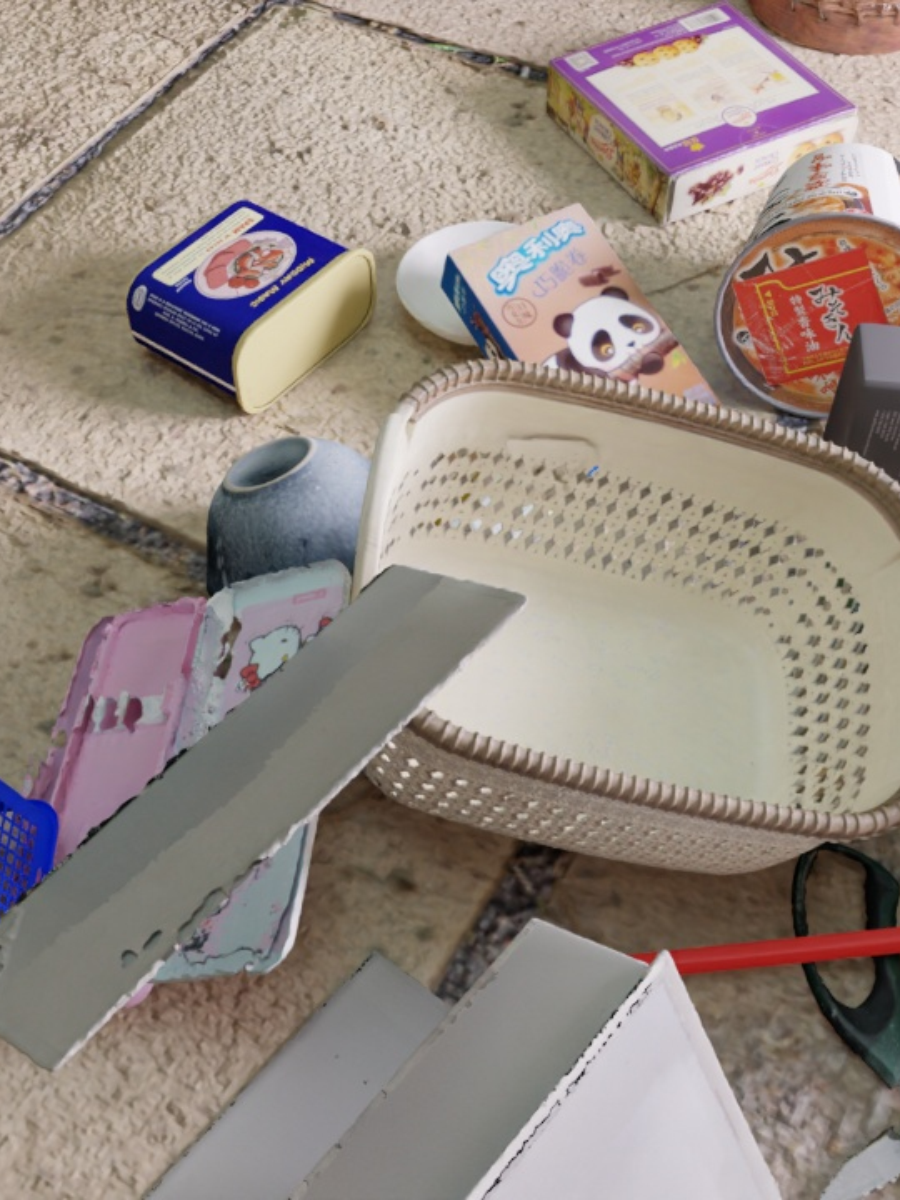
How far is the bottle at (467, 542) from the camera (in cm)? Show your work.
Edges: (469, 446), (469, 734)
Actual span ≈ 13.7 cm
Apparent span = 734 - 446 = 288 px
Focal length ≈ 1530 px
Distance from the camera = focal length × actual span / apparent span = 1530 × 13.7 / 288 = 72.8 cm
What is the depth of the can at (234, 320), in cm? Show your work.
Edges: (130, 326), (373, 257)
Actual span ≈ 14.4 cm
Apparent span = √((373 - 130)² + (326 - 257)²) = 253 px
Distance from the camera = focal length × actual span / apparent span = 1530 × 14.4 / 253 = 87.1 cm
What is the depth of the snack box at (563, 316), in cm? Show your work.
Edges: (564, 206), (705, 403)
Actual span ≈ 13.1 cm
Apparent span = √((705 - 564)² + (403 - 206)²) = 242 px
Distance from the camera = focal length × actual span / apparent span = 1530 × 13.1 / 242 = 82.8 cm
